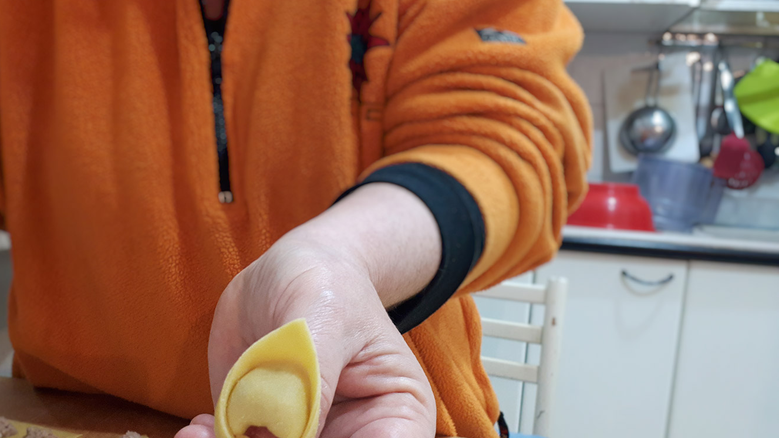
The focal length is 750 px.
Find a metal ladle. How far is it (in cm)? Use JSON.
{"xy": [648, 123], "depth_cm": 162.3}
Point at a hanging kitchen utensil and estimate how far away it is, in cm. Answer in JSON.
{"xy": [735, 142], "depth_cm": 157.0}
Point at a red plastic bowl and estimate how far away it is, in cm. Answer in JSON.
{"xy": [613, 208], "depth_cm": 148.7}
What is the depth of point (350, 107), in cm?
64.9
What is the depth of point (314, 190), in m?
0.669
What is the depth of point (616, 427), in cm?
137.8
